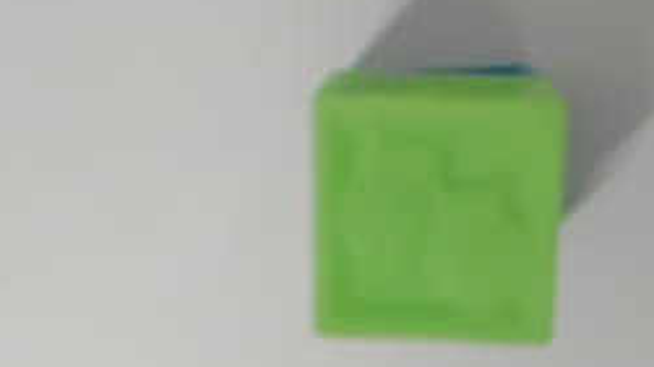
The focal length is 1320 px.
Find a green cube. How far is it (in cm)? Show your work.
Pixel: (439, 167)
Edge pixels: (317, 200), (562, 210)
Apparent span = √((562 − 317)² + (210 − 200)²) = 245 px
True span ≈ 5.3 cm
Depth = focal length × true span ÷ apparent span = 1320 × 5.3 ÷ 245 = 28.6 cm
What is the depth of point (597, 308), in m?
0.398
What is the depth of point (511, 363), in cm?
40.3
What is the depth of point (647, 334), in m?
0.400
